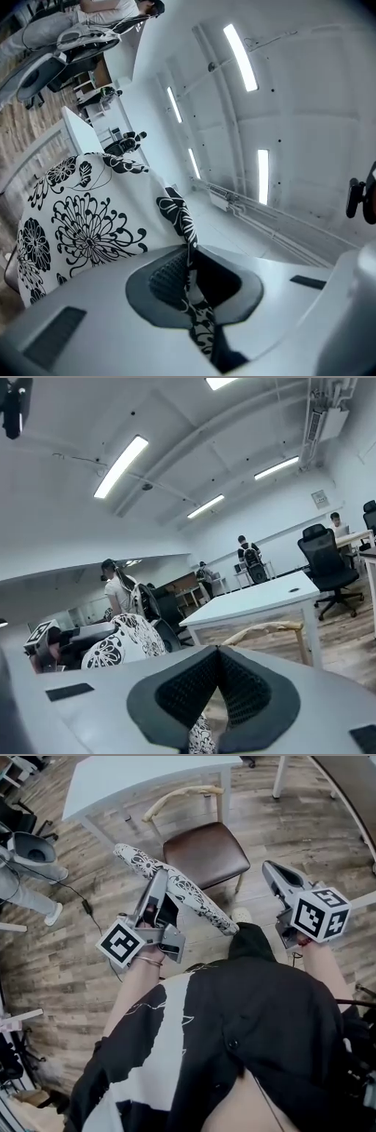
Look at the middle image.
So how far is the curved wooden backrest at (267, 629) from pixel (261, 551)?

Best guess: 4.54 m.

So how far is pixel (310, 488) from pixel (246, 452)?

Best guess: 2.41 m.

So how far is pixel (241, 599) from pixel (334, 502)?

Best guess: 4.89 m.

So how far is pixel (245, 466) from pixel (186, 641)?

Best guess: 4.41 m.

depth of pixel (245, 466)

Looks like 3.19 m.

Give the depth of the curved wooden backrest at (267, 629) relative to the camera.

0.54 m from the camera.

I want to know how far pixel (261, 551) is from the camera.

That's 4.44 m.

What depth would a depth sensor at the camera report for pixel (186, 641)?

Close to 2.34 m.

